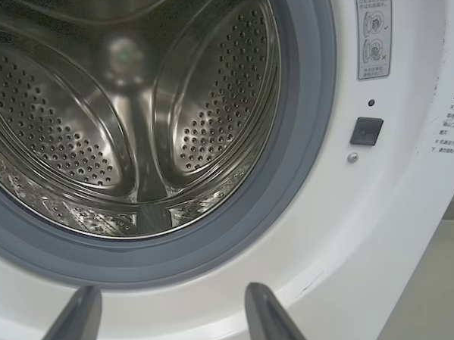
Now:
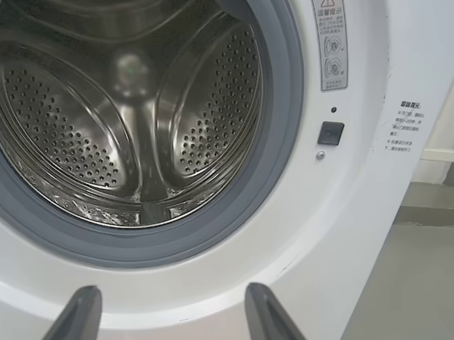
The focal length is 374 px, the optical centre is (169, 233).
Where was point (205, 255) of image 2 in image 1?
[213, 273]
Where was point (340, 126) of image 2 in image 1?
[378, 122]
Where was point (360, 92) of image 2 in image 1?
[404, 82]
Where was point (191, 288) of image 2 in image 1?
[197, 310]
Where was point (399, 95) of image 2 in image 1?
[453, 85]
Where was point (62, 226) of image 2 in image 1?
[45, 243]
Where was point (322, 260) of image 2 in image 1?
[349, 278]
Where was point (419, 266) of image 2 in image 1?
[432, 264]
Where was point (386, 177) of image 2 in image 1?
[429, 183]
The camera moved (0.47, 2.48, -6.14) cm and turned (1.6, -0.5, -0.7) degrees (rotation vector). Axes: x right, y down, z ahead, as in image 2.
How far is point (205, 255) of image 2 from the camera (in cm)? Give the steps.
Match in image 1: (213, 273)
Lens distortion: small
With the camera's turn undone = (213, 273) rotated by (-1.6, 0.5, 0.7) degrees = (216, 284)
Disparity in y = 284 - 255 = 29 px
Pixels from centre = 284 - 233 = 51 px
Depth = (focal length * move down - pixels from centre * move ahead) / disparity = (374 * 2.48 - 51 * (-6.14)) / 29 = (927.52 - (-313.14)) / 29 = 1240.66 / 29 = 42.8 cm
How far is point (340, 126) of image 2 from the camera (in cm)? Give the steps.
Match in image 1: (378, 122)
Lens distortion: small
With the camera's turn undone = (378, 122) rotated by (-1.6, 0.5, 0.7) degrees = (382, 135)
Disparity in x = 382 - 340 = 42 px
Pixels from centre = 382 - 169 = 213 px
Depth = (focal length * move right - pixels from centre * move ahead) / disparity = (374 * 0.47 - 213 * (-6.14)) / 42 = (175.78 - (-1307.82)) / 42 = 1483.6 / 42 = 35.3 cm
